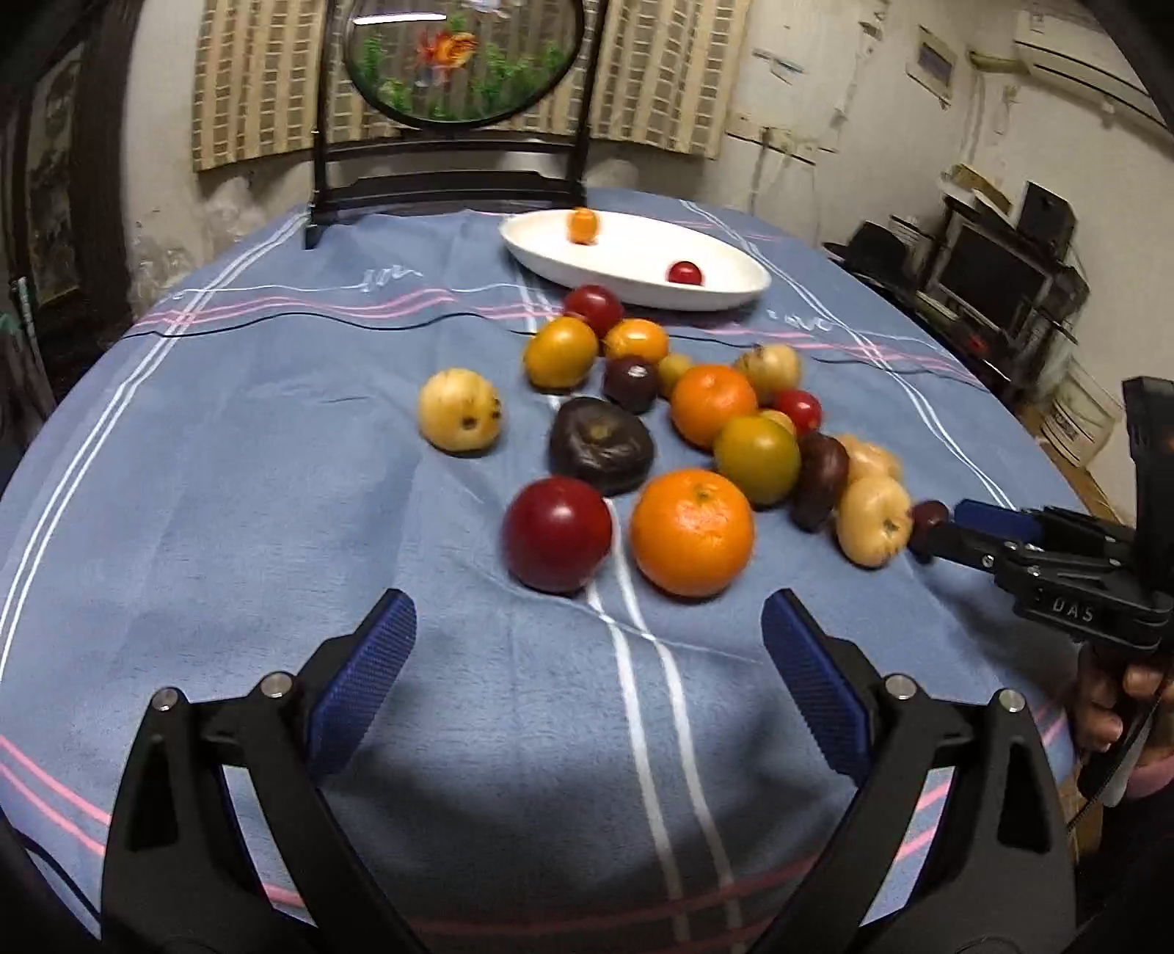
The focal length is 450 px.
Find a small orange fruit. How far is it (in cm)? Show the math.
Location: (637, 336)
Edge pixels: (605, 337), (668, 343)
Apparent size = √((668 - 605)² + (343 - 337)²) = 63 px
True size ≈ 3.8 cm
Depth = focal length × true size / apparent size = 450 × 3.8 / 63 = 27.1 cm
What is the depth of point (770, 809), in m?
0.092
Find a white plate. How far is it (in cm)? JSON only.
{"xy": [629, 260], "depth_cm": 42.6}
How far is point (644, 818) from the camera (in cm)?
9.3
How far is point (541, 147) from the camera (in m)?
0.477
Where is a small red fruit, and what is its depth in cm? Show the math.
Location: (556, 531)
Edge pixels: (542, 590), (570, 479)
Apparent size = √((570 - 542)² + (590 - 479)²) = 114 px
True size ≈ 3.8 cm
Depth = focal length × true size / apparent size = 450 × 3.8 / 114 = 15.0 cm
